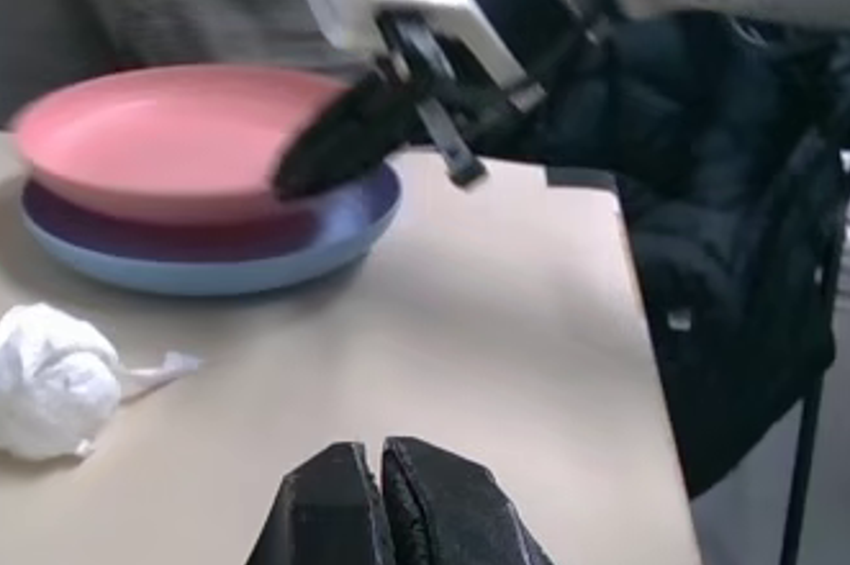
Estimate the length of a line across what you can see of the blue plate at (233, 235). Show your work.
Physical size ≈ 15.5 cm
Endpoints: (41, 244), (387, 228)
Size in the image = √((387 - 41)² + (244 - 228)²) = 346 px
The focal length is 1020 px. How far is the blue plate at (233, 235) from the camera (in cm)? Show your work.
Distance from the camera = focal length · physical size / size in the image = 1020 · 15.5 / 346 = 45.7 cm
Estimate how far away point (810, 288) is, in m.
1.056
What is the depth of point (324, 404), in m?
0.380
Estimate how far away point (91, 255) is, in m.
0.439
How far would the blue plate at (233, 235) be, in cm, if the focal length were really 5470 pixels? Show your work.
Distance from the camera = focal length · physical size / size in the image = 5470 · 15.5 / 346 = 245.0 cm
